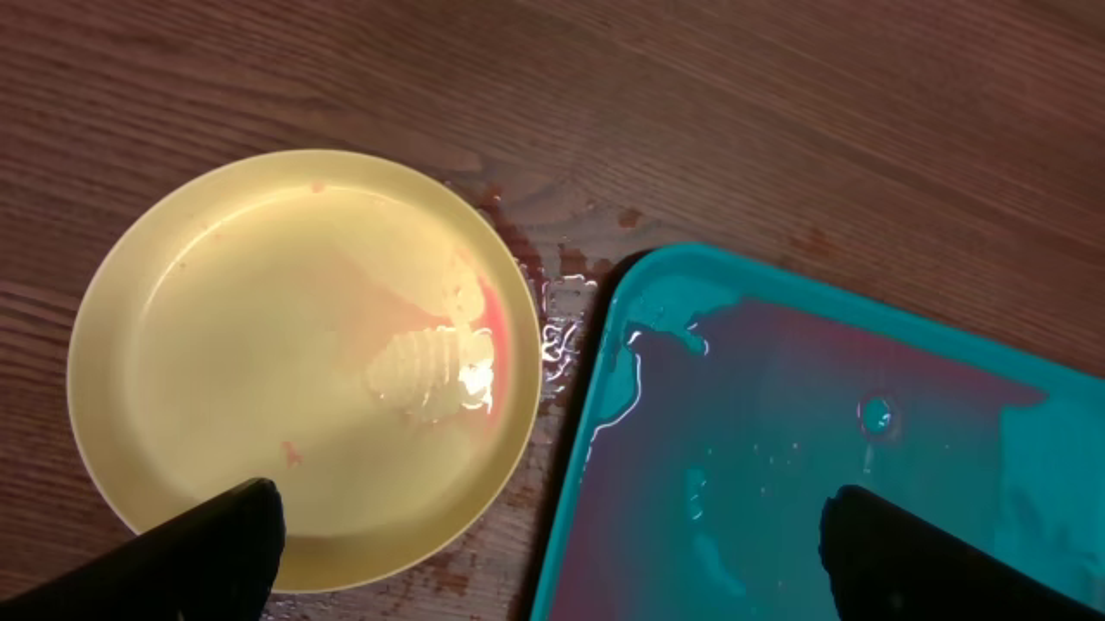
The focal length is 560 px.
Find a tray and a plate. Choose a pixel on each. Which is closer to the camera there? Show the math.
Tray: pixel (829, 430), depth: about 32.8 cm
Plate: pixel (259, 345), depth: about 25.1 cm
Comparison: 25.1 < 32.8
Answer: plate
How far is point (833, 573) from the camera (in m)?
0.094
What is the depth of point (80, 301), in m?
0.238
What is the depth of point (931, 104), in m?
0.365
